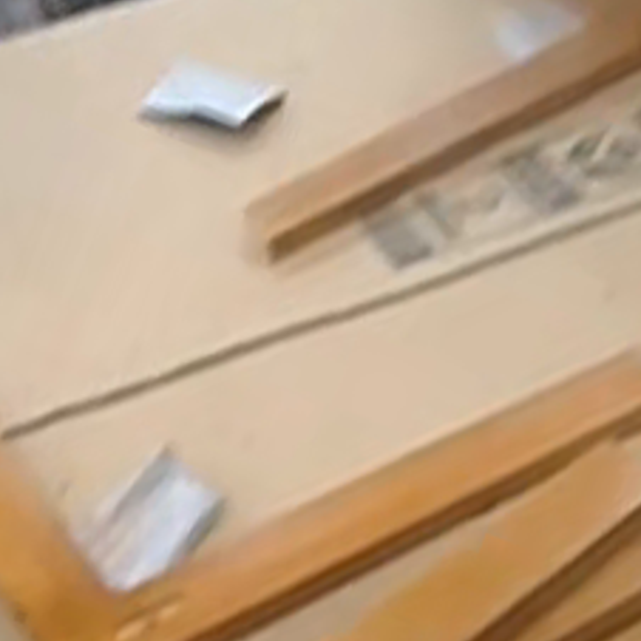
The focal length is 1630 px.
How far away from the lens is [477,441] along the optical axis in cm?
105.1

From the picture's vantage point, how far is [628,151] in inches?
51.56

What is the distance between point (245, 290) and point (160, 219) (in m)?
0.122

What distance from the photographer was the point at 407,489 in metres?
1.028

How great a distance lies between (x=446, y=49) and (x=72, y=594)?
0.613 m

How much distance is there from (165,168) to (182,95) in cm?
7.4

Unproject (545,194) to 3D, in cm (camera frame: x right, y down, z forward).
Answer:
(17.8, -9.9, 128.1)

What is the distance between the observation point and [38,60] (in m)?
1.440

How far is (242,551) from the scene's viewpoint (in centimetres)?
102.4

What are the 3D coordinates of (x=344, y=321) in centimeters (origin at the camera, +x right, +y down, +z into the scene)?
(1.8, 0.1, 121.0)

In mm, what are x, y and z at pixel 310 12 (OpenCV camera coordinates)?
(-9, -275, 1461)

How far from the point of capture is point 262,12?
1464 millimetres

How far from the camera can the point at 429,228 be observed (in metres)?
1.265

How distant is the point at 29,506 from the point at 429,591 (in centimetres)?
33.5

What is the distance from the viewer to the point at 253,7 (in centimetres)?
147.5

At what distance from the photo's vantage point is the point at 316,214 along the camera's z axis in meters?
1.256
